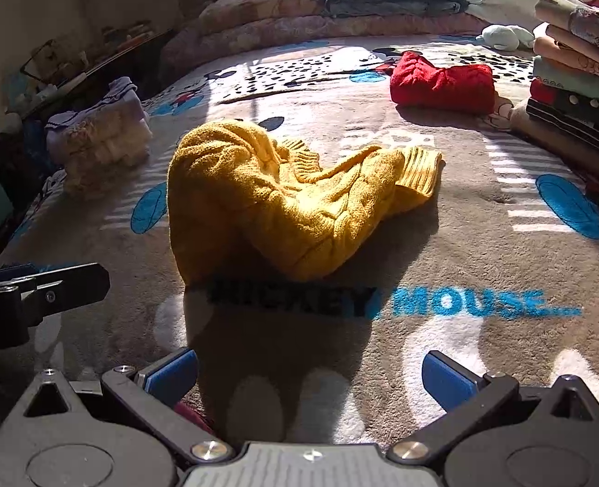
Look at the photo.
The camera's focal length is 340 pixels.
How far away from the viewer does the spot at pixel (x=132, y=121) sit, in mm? 606 mm.
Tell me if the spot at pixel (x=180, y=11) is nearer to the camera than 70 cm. No.
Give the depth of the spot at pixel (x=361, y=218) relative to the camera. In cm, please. 32.4 cm.
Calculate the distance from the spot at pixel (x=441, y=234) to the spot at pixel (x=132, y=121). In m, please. 0.604 m.
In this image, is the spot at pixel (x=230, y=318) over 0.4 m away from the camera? No.
